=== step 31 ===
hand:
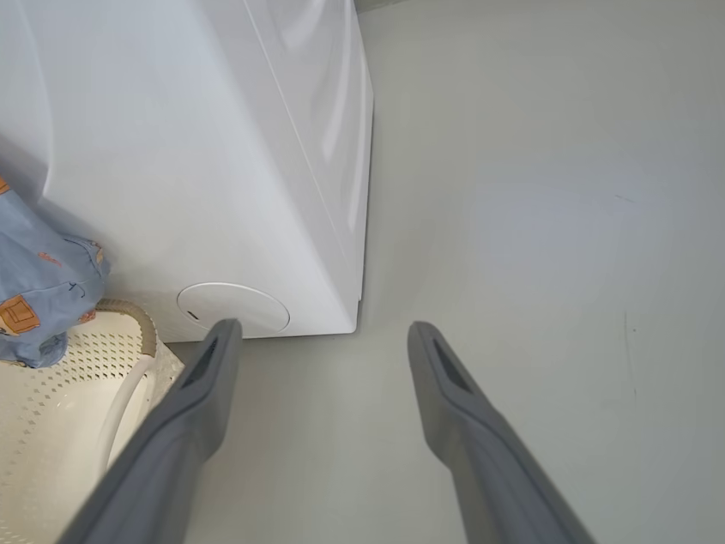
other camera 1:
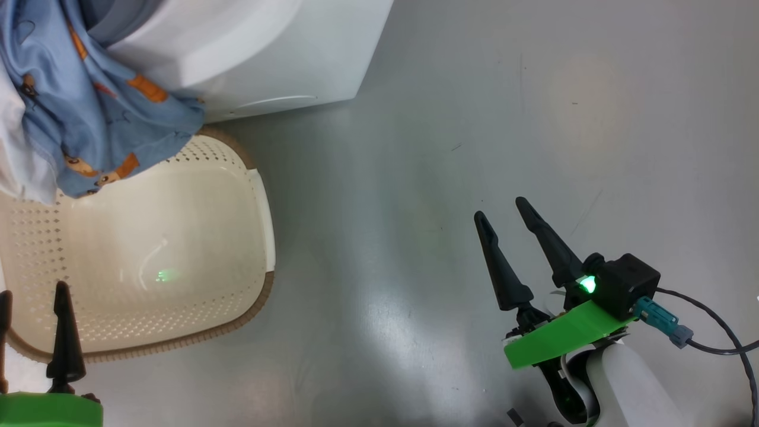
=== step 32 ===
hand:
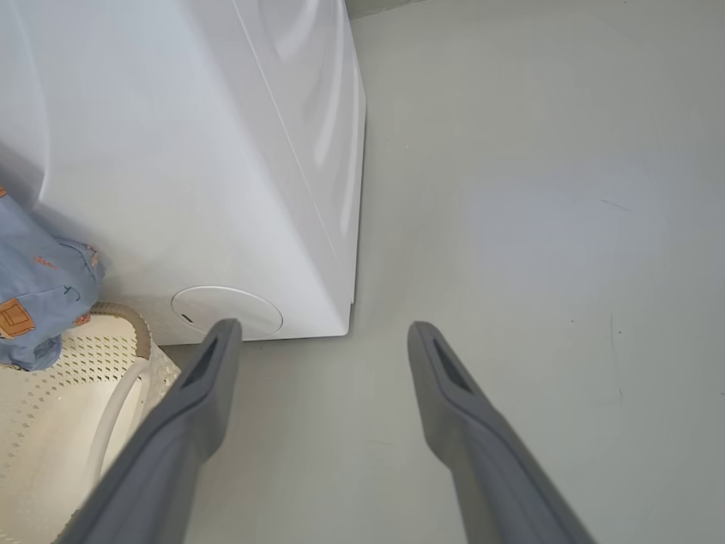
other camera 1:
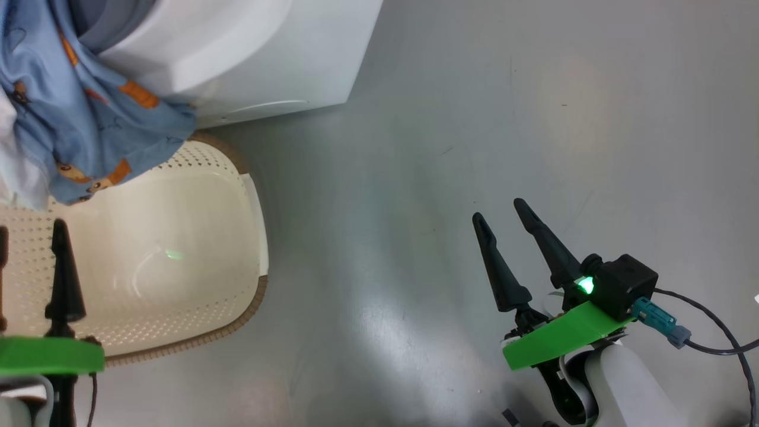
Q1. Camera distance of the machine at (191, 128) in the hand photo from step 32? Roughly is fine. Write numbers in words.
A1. Twenty-two centimetres

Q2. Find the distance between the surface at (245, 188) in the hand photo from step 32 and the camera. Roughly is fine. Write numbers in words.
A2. Twenty-six centimetres

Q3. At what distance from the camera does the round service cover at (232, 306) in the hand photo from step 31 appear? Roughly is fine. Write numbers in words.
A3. Thirty-eight centimetres

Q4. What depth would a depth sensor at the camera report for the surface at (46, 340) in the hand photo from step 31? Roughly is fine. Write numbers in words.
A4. Thirty-seven centimetres

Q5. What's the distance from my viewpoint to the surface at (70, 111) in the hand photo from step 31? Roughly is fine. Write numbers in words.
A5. Twenty-one centimetres

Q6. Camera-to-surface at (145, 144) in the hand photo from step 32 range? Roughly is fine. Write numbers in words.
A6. Twenty-three centimetres

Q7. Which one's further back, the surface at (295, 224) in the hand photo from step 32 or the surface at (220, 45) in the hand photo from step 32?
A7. The surface at (295, 224) in the hand photo from step 32

